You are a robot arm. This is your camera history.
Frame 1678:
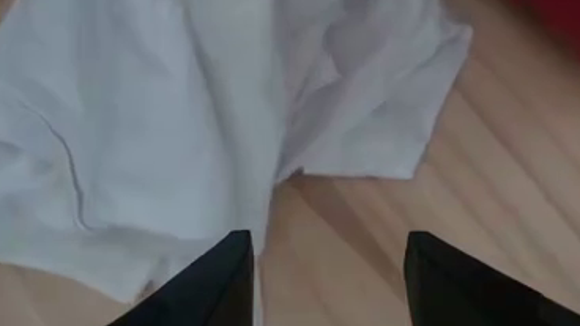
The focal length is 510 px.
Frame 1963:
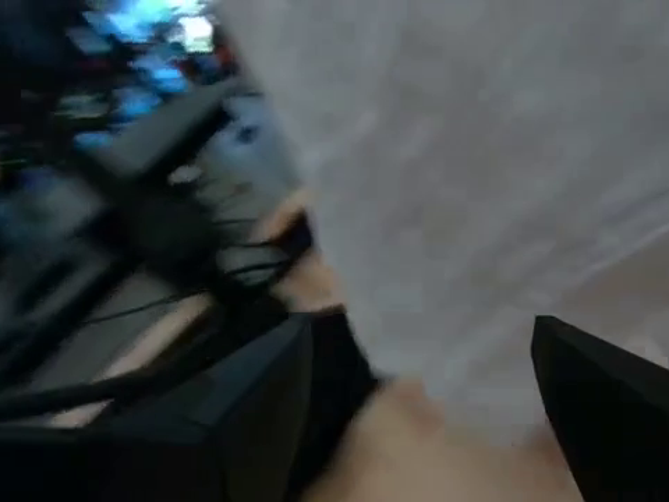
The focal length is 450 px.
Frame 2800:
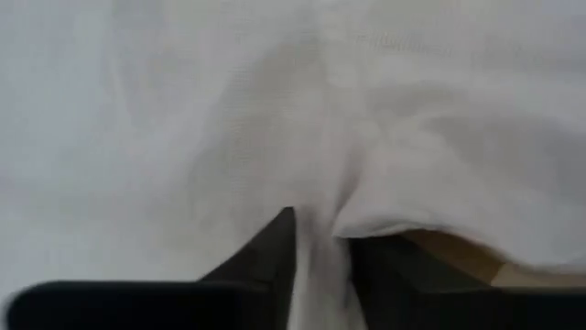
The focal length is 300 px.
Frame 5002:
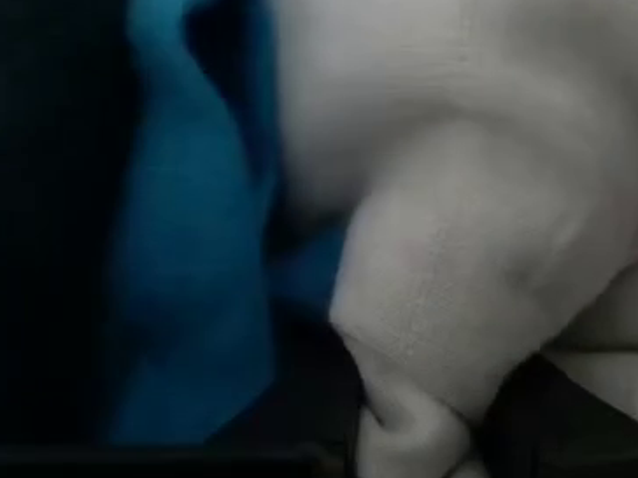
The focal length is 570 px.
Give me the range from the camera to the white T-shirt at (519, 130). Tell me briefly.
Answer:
It's about 74 millimeters away.
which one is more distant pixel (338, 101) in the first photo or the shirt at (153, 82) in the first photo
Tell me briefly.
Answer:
Pixel (338, 101) in the first photo is further away.
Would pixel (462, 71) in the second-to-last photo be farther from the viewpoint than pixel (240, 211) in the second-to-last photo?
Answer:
Nope
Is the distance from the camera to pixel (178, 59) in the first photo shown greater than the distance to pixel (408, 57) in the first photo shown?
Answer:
Nope
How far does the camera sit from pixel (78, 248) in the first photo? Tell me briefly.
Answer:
Its depth is about 382 millimeters.
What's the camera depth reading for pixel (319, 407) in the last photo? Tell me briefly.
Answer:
Maybe 65 millimeters.
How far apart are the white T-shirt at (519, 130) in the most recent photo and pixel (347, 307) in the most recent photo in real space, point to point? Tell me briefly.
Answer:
33 millimeters
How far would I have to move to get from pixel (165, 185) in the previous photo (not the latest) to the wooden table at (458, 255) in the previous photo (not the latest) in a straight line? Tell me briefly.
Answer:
Estimated: 122 millimeters.
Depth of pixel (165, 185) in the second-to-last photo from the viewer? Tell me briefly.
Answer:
It's about 136 millimeters away.
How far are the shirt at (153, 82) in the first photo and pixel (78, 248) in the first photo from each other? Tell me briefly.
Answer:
Around 176 millimeters.
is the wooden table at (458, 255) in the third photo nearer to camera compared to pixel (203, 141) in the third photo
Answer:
Yep
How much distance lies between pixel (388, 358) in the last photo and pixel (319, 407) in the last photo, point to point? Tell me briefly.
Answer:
About 13 millimeters apart.
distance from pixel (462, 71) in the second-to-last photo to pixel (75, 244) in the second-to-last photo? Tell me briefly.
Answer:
roughly 193 millimeters
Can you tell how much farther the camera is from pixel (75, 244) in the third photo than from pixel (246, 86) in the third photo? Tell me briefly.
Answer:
by 31 millimeters
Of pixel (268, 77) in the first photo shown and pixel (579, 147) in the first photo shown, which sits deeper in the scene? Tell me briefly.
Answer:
Pixel (579, 147) in the first photo shown is deeper.
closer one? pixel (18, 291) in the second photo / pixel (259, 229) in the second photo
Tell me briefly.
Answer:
Pixel (259, 229) in the second photo is closer.
